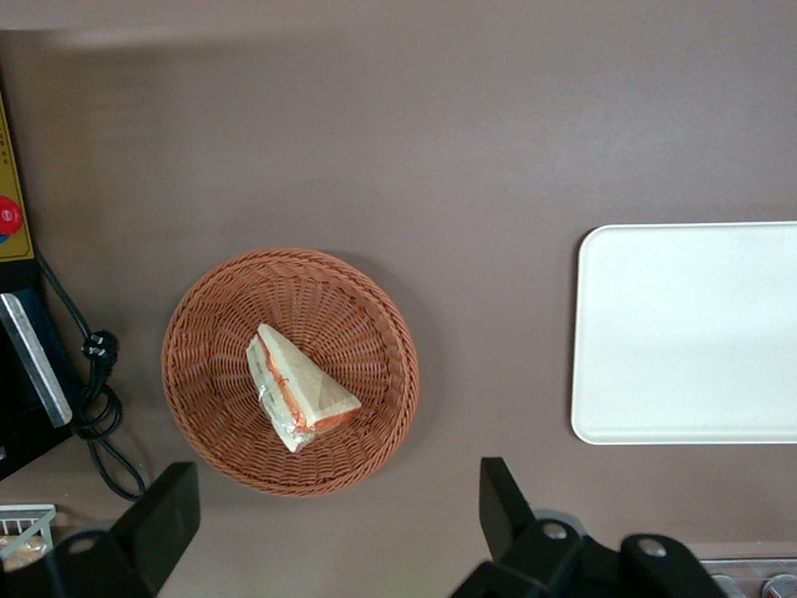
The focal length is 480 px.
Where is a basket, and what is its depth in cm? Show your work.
Position in the image: (213, 411)
Edges: (162, 372), (419, 372)
Span in pixels = 419 - 162 = 257 px
Real span ~ 29.0 cm
Depth = focal length * real span / span in pixels = 480 * 29.0 / 257 = 54.2 cm
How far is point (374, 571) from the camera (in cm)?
64.6
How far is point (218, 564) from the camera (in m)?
0.655
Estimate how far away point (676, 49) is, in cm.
50.7
